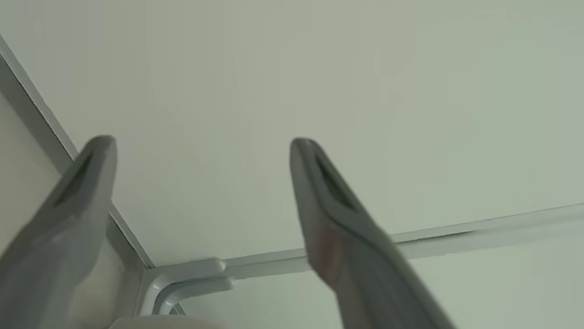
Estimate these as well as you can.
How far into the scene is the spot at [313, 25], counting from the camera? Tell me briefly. It's roughly 599 millimetres from the lens.
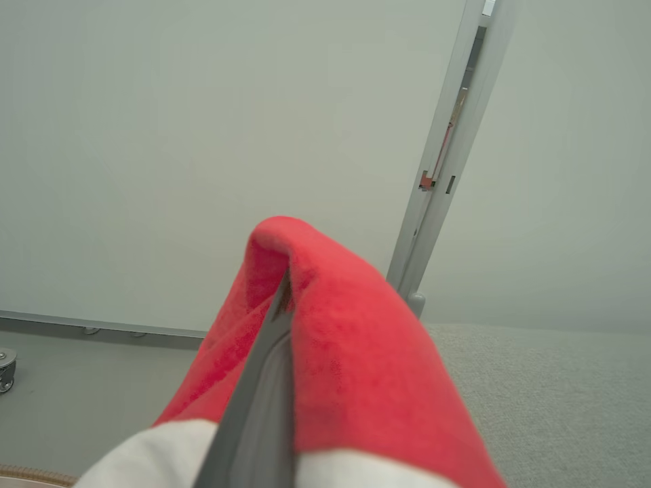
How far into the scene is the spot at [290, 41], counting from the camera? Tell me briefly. It's roughly 505 millimetres from the lens.
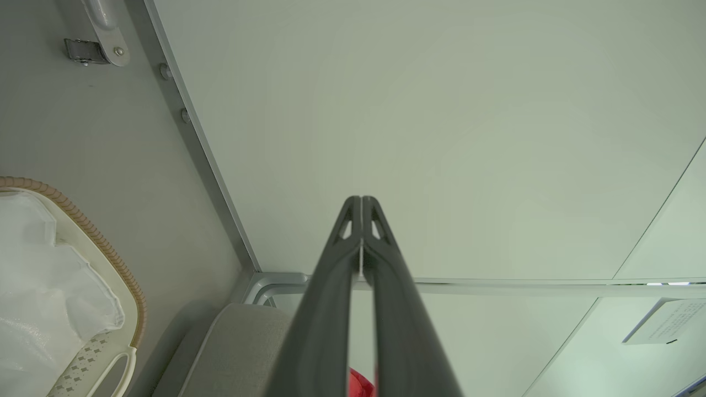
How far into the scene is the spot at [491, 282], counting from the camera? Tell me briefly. It's roughly 826 millimetres from the lens.
